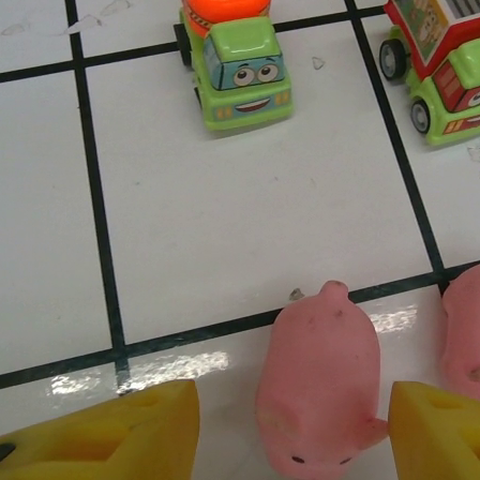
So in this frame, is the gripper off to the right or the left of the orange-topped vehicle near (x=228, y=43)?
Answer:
right
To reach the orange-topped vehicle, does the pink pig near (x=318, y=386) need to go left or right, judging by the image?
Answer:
left
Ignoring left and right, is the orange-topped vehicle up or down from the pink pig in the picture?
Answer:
up
